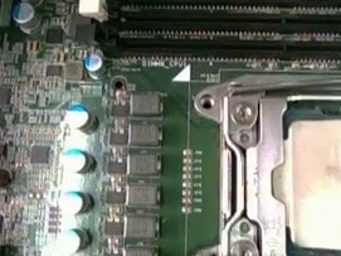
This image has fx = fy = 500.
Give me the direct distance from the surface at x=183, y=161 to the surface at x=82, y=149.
distance from the surface at x=183, y=161 to the surface at x=82, y=149 is roughly 3.6 cm
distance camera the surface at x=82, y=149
In camera coordinates, the surface at x=82, y=149 has a depth of 17.7 cm.
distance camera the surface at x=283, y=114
From the viewpoint of this photo, the surface at x=283, y=114 is 17.1 cm away.
